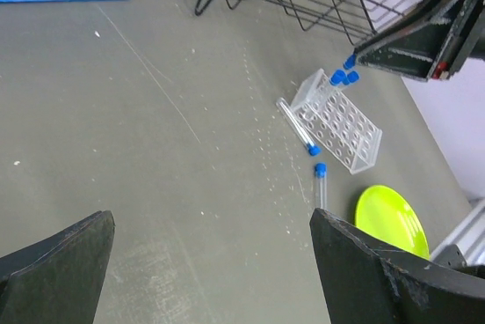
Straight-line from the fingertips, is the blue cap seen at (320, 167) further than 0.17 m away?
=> yes
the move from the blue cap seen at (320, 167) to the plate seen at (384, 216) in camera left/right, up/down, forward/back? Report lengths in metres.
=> 0.104 m to the right, then 0.067 m down, then 0.039 m forward
